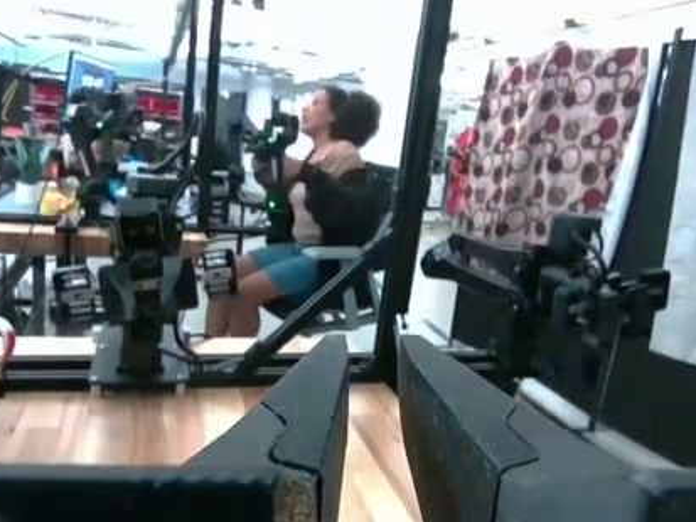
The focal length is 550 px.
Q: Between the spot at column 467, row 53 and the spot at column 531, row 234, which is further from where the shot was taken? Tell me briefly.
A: Probably the spot at column 467, row 53.
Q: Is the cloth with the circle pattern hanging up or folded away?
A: It is hanging up.
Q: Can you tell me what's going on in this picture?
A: A robot gripper reaches over a wooden surface in a busy workspace, with black robotic equipment around it and a person seated in a chair beyond the frame.
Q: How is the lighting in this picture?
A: Bright, with a washed-out background
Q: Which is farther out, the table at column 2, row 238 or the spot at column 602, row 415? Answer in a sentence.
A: I think the spot at column 602, row 415.
